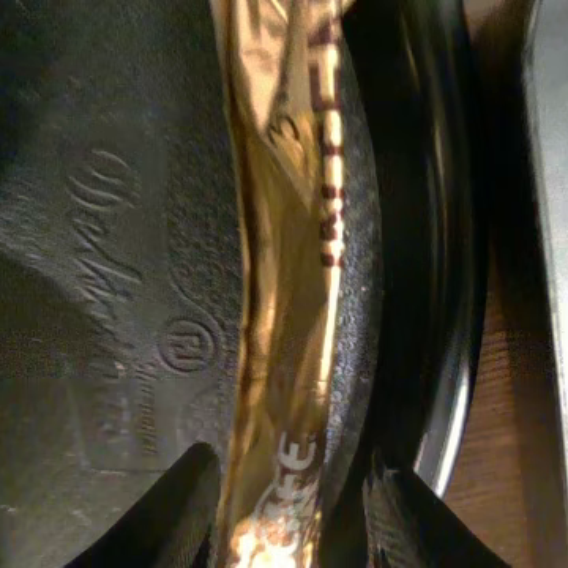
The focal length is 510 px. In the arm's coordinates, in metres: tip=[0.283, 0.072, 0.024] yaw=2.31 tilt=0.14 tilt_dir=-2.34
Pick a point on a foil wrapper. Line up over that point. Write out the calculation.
Foil wrapper: at (278, 33)
Going straight down, the gripper lands at: (287, 470)
Offset right in the picture ~ -0.003 m
Offset up in the picture ~ 0.074 m
Picture right, in the arm's axes = (cos(yaw), sin(yaw)) = (cos(2.31), sin(2.31)) = (-0.674, 0.739)
Picture up, in the arm's axes = (-sin(yaw), cos(yaw)) = (-0.739, -0.674)
Move = offset right * picture right + offset up * picture up = -0.003 * (-0.674, 0.739) + 0.074 * (-0.739, -0.674) = (-0.053, -0.052) m
New position = tip + move = (0.283, 0.072) + (-0.053, -0.052) = (0.230, 0.020) m
Distance to move = sqrt((-0.053)**2 + (-0.052)**2) = 0.074 m
Lined up before the move (within 0.02 m)? 0.074 >= 0.02, so no
